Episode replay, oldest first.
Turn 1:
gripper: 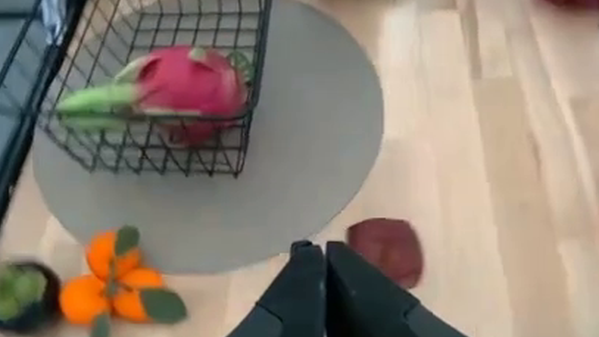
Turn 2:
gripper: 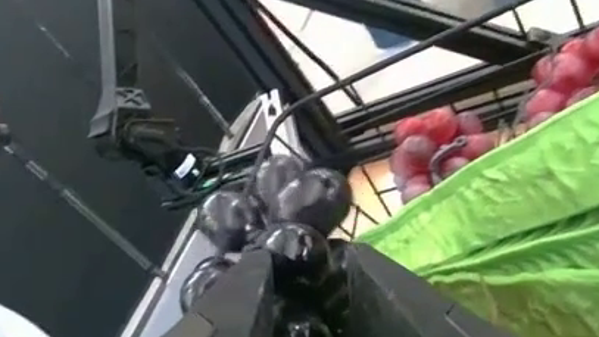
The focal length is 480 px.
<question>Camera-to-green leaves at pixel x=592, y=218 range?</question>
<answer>About 131 mm.</answer>
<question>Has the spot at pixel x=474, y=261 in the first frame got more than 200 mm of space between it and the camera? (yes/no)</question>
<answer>yes</answer>
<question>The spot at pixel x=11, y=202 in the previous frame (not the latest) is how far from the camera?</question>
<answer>462 mm from the camera.</answer>
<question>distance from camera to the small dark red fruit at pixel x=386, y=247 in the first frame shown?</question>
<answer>353 mm.</answer>
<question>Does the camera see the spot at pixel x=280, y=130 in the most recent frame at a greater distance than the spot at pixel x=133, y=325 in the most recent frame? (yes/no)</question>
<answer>no</answer>
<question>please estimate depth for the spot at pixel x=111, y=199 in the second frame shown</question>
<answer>2154 mm from the camera.</answer>
